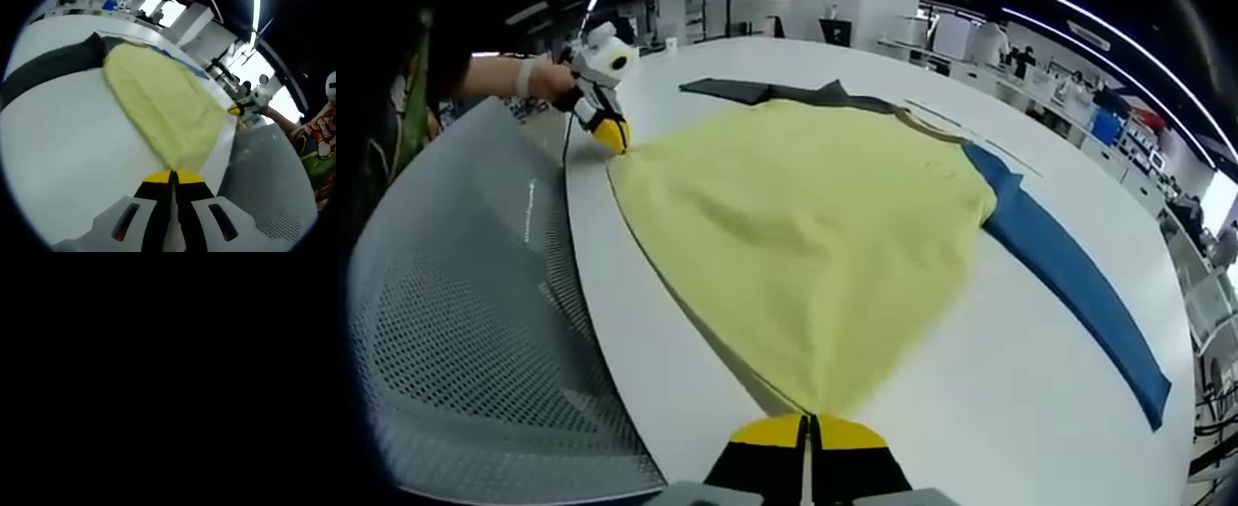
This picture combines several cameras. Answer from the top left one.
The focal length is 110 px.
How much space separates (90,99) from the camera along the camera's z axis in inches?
4.72

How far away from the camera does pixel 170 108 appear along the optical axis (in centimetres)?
20.3

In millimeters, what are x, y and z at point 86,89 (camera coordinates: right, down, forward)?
(-116, -51, 122)

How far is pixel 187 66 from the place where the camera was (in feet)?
1.67

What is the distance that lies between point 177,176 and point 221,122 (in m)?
0.28

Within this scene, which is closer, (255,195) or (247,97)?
(255,195)

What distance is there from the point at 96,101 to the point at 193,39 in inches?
202.73

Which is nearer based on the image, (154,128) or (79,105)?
(79,105)

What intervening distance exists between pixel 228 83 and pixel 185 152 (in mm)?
2190

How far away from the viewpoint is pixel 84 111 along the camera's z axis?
0.349 ft

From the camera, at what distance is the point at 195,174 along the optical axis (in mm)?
147

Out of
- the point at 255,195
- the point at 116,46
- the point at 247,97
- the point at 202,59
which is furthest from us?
the point at 202,59

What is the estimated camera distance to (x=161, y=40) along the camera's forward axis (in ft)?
2.15

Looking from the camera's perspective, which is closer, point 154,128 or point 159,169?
point 159,169

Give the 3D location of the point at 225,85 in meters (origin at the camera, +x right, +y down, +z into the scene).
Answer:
(1.166, -0.835, 1.966)

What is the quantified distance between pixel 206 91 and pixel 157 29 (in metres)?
2.71

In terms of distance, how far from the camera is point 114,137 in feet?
0.38

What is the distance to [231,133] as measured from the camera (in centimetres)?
32.7

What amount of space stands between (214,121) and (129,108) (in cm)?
22.9

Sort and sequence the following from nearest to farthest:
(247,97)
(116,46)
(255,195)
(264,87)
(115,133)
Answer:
(115,133) < (255,195) < (116,46) < (264,87) < (247,97)

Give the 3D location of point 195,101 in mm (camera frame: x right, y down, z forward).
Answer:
(74, -64, 289)

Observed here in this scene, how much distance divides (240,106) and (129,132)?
0.40 m

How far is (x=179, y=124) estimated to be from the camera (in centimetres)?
19.2
